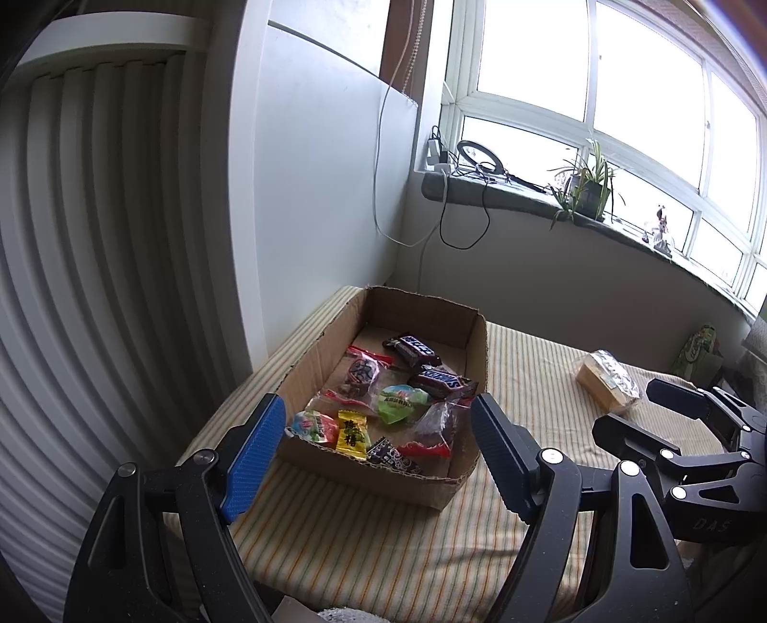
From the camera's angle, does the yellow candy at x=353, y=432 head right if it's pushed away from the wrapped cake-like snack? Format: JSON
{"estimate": "no"}
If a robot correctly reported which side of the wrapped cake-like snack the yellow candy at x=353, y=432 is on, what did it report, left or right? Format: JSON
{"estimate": "left"}
